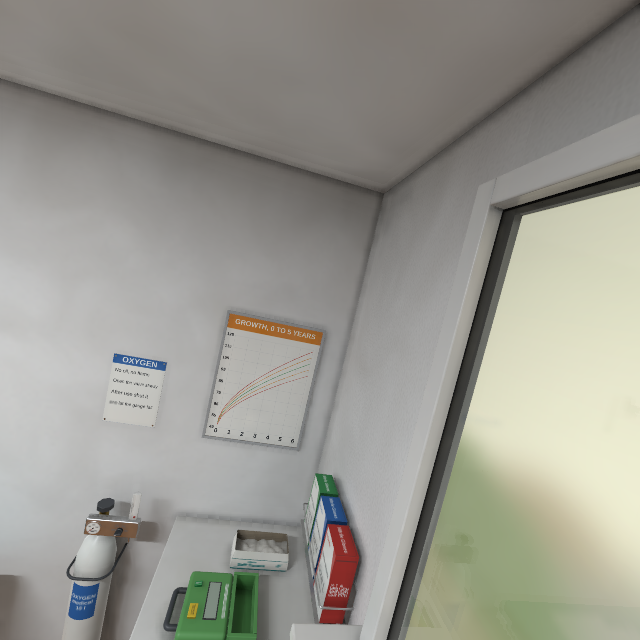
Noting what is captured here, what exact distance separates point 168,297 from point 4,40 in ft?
2.835

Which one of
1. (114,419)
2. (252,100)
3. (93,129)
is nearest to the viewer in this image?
(252,100)

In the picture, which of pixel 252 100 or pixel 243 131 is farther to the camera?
pixel 243 131

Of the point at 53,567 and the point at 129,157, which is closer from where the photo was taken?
the point at 129,157

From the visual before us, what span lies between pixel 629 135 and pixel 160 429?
162.9cm

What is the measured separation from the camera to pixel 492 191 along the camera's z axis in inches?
22.15

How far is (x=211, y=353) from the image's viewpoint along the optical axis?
4.590 ft

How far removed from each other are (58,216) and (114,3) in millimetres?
855

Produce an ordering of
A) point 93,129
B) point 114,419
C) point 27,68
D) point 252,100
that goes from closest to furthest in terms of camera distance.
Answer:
point 252,100 < point 27,68 < point 93,129 < point 114,419

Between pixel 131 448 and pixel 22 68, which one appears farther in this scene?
pixel 131 448

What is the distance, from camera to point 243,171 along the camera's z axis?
1.330m

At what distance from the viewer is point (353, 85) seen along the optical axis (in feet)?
2.495

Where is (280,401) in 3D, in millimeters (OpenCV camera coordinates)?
(-181, 374, 1466)

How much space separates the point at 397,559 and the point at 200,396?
1.051m

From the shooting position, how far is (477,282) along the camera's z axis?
0.578m

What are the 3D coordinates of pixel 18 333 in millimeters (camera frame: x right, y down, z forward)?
(-1197, 54, 1270)

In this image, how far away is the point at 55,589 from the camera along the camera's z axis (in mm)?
1415

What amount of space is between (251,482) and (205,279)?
95.9 centimetres

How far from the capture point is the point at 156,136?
4.144 feet

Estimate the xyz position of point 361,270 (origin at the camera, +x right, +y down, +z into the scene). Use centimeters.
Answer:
(19.0, -22.6, 146.1)

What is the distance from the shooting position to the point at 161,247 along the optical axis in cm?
131.5

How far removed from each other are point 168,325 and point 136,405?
37.3 centimetres

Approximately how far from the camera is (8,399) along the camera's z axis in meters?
1.293
